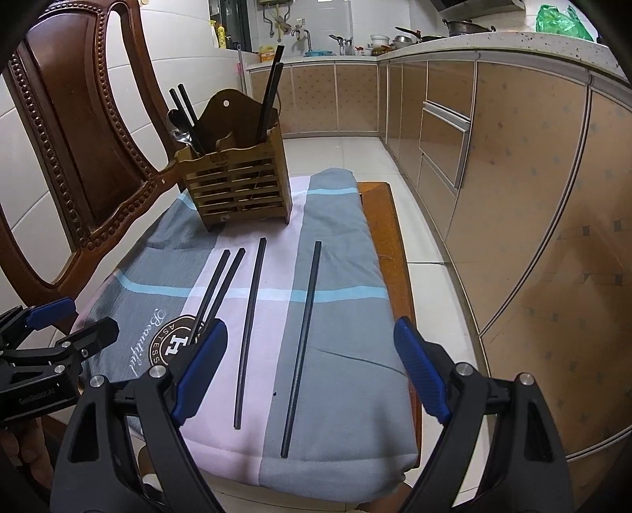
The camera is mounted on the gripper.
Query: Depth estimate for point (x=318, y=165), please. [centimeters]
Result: The camera is 157.4 cm from point (x=318, y=165).
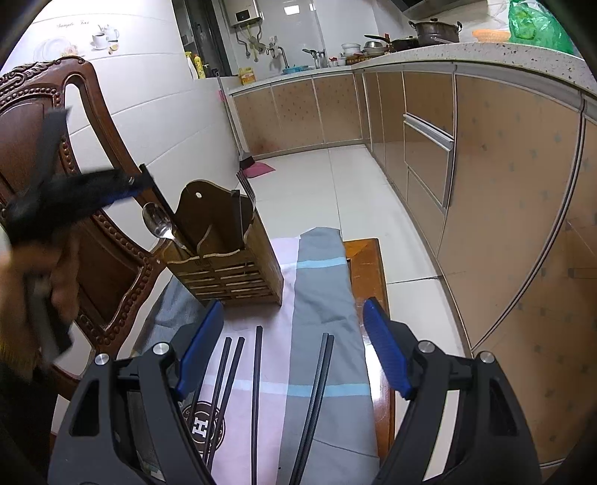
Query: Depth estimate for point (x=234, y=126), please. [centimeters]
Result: The camera is 174.9 cm from point (x=234, y=126).
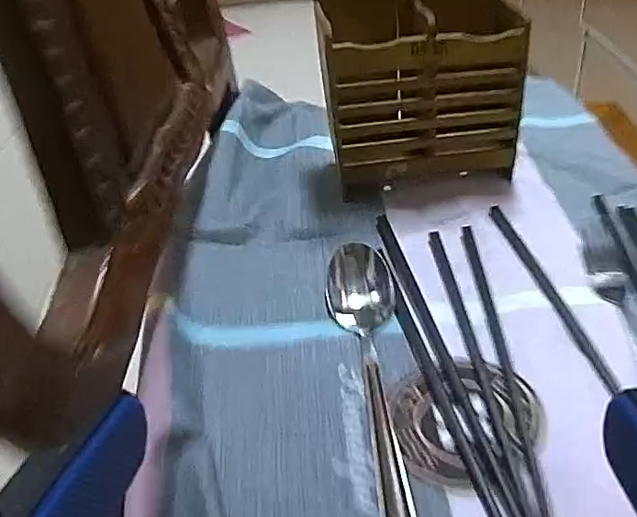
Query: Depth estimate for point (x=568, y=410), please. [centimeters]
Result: The camera is 26.7 cm from point (x=568, y=410).
